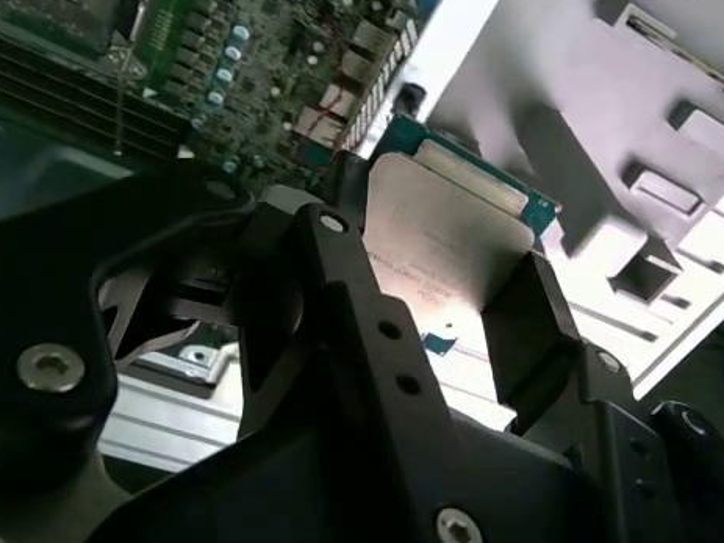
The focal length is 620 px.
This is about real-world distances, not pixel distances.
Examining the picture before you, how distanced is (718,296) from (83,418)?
525 millimetres

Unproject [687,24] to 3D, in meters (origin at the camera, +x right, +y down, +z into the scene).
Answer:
(0.192, -0.146, 0.355)

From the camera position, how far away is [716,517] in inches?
3.70

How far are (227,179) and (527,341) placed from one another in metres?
0.07

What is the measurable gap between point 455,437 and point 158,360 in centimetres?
23.2

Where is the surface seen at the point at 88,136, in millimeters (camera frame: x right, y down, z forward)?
(-164, -81, 379)

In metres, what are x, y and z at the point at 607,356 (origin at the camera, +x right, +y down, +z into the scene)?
(0.049, 0.017, 0.122)

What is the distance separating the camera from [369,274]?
0.10 m

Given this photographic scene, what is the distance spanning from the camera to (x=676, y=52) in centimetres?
36.1

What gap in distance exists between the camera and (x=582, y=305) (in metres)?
0.49

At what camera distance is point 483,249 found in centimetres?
14.9

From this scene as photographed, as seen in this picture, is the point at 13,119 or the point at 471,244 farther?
the point at 13,119

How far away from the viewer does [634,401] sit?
111 mm

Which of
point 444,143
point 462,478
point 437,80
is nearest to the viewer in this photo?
point 462,478

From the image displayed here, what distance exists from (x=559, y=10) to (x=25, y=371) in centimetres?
35.9

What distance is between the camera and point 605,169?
41.1 cm

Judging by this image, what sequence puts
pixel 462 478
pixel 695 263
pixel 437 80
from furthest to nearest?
pixel 695 263
pixel 437 80
pixel 462 478

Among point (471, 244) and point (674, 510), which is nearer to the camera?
point (674, 510)

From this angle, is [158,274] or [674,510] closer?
[674,510]

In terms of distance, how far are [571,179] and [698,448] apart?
237 mm

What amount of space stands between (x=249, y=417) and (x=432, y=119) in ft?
1.04

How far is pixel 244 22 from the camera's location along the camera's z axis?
34.0 cm

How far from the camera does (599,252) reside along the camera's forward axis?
0.28m
